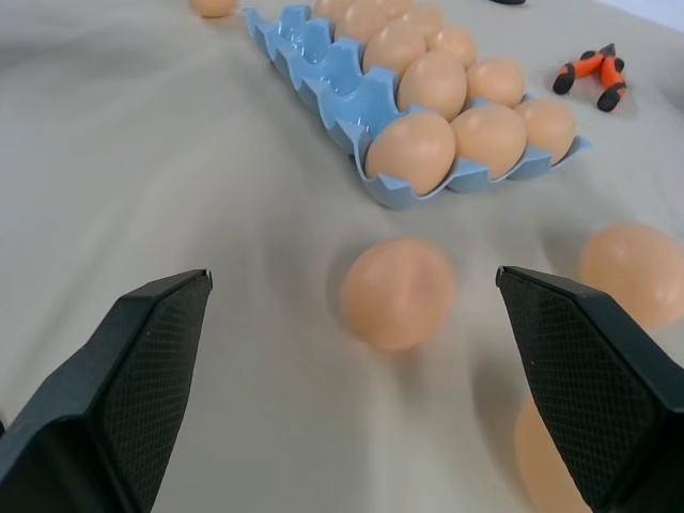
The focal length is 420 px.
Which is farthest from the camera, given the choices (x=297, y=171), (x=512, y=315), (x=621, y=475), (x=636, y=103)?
(x=636, y=103)

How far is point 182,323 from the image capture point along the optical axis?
8.4cm

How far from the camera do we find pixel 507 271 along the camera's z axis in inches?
4.07

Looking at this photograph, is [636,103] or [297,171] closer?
[297,171]

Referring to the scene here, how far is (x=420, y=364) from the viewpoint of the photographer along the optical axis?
0.169 meters

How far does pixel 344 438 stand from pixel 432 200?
141mm

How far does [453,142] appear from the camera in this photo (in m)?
0.204

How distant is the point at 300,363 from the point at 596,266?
131 millimetres

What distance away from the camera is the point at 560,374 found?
0.076m

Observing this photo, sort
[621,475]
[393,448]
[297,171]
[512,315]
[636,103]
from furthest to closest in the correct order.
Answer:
[636,103], [297,171], [393,448], [512,315], [621,475]

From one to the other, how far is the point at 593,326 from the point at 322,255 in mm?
143

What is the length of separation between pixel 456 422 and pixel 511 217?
126mm

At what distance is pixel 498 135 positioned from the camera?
0.205 metres

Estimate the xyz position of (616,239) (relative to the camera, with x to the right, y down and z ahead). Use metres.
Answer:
(0.118, -0.007, 0.177)

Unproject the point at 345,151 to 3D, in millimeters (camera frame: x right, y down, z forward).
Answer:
(5, -57, 231)

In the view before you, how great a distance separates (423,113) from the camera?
20.3 cm

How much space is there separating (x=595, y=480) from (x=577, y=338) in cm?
2.2

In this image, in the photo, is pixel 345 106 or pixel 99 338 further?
pixel 345 106

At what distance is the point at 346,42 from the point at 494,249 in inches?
6.65

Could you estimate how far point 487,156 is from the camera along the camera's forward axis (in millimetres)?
208

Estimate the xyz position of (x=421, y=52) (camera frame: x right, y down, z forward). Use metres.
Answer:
(0.052, -0.125, 0.258)

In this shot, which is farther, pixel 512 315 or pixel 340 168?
pixel 340 168

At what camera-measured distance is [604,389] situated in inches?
2.55
